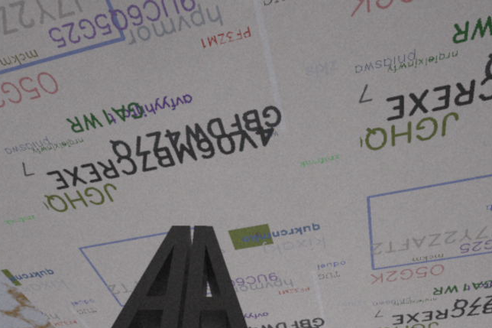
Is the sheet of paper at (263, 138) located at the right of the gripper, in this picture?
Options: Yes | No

Yes

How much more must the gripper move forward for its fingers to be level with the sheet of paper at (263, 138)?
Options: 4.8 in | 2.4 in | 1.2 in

1.2 in

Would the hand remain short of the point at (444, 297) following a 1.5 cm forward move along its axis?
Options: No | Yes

Yes

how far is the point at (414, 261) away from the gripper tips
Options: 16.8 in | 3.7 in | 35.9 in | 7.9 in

3.7 in

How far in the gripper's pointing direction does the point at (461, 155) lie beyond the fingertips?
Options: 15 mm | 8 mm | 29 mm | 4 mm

29 mm

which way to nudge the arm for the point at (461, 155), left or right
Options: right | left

right

